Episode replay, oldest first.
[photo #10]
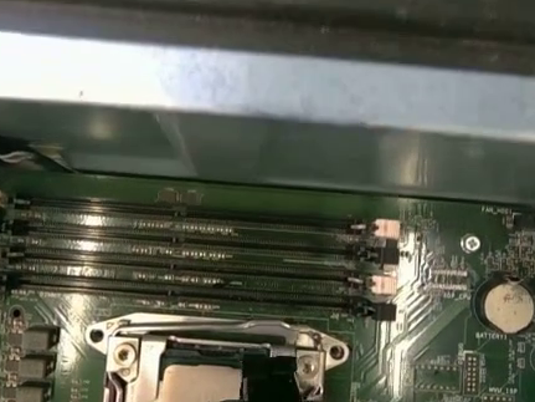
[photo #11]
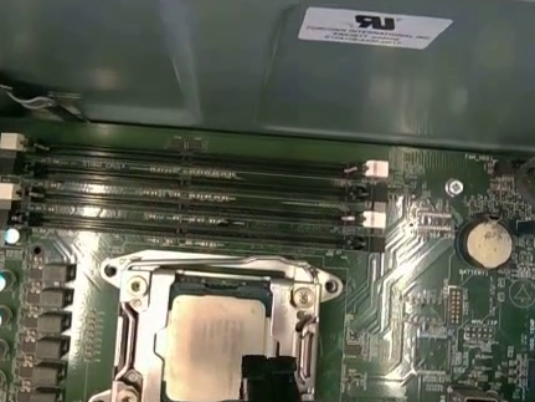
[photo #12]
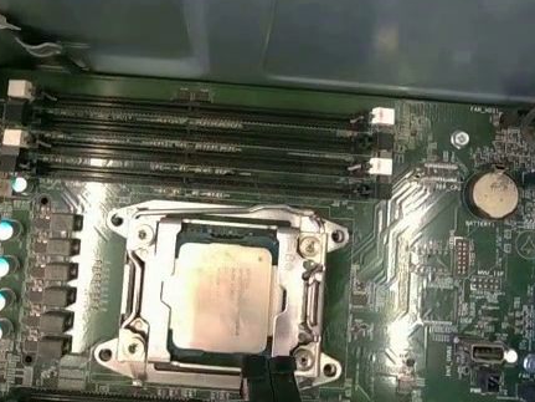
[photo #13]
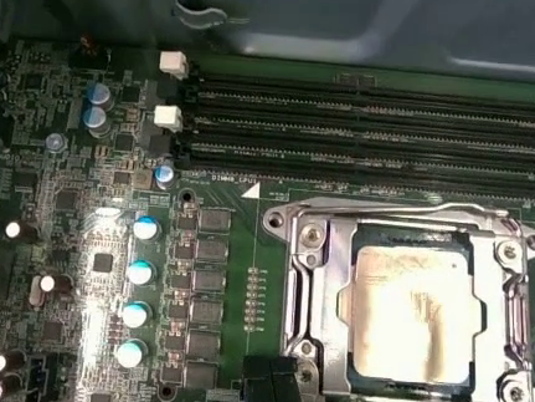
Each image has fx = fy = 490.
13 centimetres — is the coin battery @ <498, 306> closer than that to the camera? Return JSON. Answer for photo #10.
{"estimate": false}

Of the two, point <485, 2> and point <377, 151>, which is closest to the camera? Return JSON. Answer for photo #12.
{"estimate": "point <485, 2>"}

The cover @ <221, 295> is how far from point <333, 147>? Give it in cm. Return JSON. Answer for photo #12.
{"estimate_cm": 7.8}

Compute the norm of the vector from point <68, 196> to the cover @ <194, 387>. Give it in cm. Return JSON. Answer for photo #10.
{"estimate_cm": 8.7}

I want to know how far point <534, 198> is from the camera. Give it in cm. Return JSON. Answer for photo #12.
{"estimate_cm": 22.3}

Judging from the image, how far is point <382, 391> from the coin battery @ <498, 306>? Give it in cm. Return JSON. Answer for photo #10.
{"estimate_cm": 5.6}

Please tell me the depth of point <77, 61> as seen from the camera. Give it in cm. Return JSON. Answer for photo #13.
{"estimate_cm": 18.1}

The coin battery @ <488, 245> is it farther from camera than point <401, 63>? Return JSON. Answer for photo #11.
{"estimate": true}

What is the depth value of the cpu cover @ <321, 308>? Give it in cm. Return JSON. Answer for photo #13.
{"estimate_cm": 16.6}

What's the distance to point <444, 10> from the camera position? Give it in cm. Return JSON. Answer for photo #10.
{"estimate_cm": 5.0}

